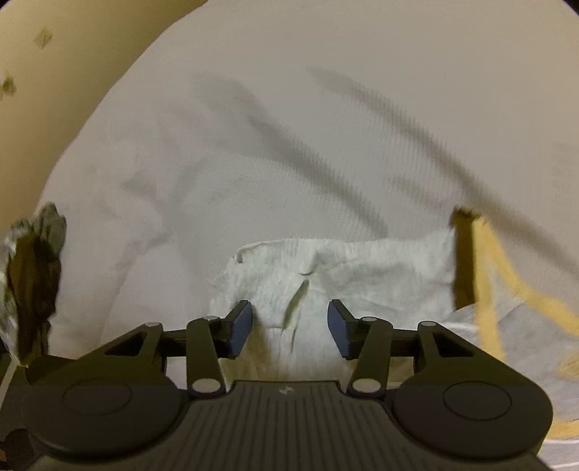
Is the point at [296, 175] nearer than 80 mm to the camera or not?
no
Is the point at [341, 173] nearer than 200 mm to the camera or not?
yes
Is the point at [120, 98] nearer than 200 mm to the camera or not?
no
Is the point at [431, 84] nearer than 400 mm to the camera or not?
yes
